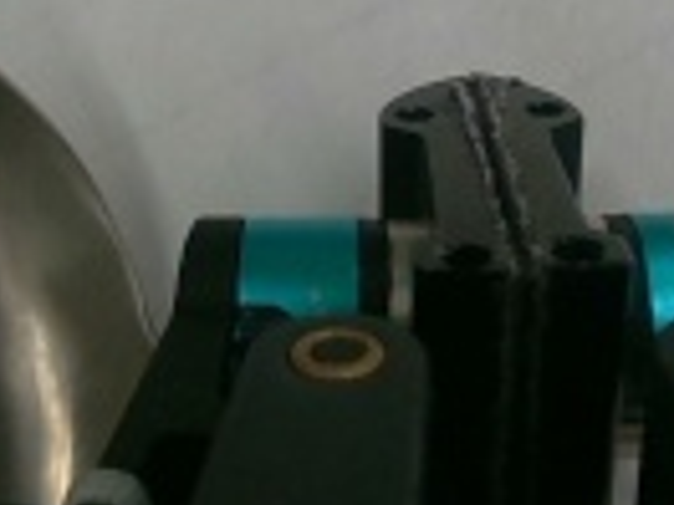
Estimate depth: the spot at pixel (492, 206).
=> ~8.2cm
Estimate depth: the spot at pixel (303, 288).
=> ~8.5cm
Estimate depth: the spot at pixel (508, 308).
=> ~7.6cm
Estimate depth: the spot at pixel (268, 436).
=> ~6.4cm
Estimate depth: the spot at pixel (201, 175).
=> ~11.8cm
